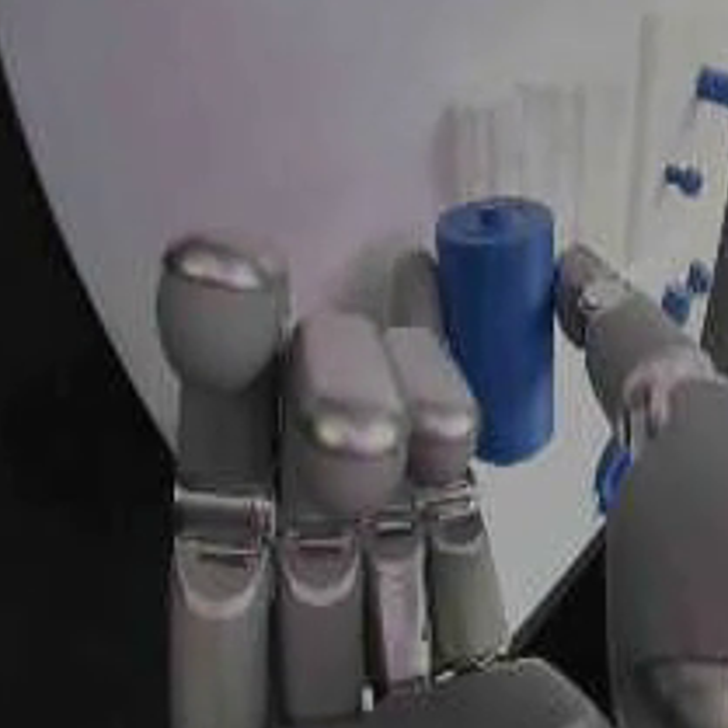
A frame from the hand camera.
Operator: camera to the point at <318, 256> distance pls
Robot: 14 cm
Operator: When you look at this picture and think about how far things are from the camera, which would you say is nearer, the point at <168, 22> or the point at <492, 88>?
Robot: the point at <168, 22>
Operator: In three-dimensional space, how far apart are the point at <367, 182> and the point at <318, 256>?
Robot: 2 cm
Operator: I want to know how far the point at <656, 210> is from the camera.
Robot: 22 cm
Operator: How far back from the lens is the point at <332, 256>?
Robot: 14 cm
